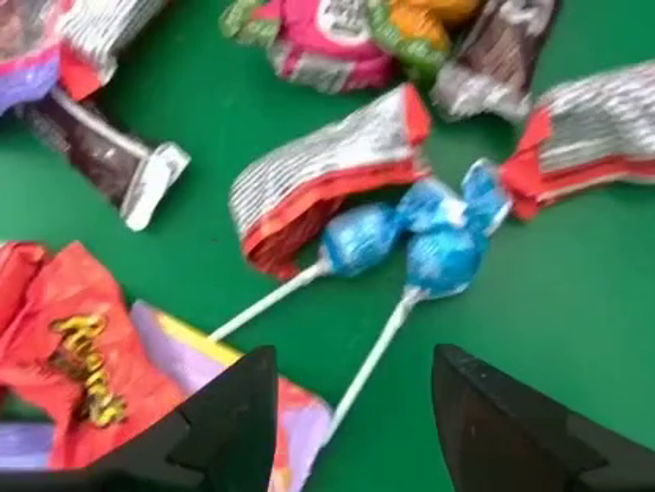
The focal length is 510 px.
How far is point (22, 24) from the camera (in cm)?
18.1
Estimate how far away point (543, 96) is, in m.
0.14
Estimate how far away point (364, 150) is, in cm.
14.1
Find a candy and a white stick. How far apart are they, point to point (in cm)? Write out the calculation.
Candy: pixel (485, 78), depth ≈ 15.2 cm
White stick: pixel (317, 270), depth ≈ 16.0 cm
Difference in the image plane ≈ 7.6 cm
Depth difference = 16.0 - 15.2 = 0.8 cm
Total distance = √(difference in the image plane² + depth difference²) = √(7.6² + 0.8²) = 7.6 cm
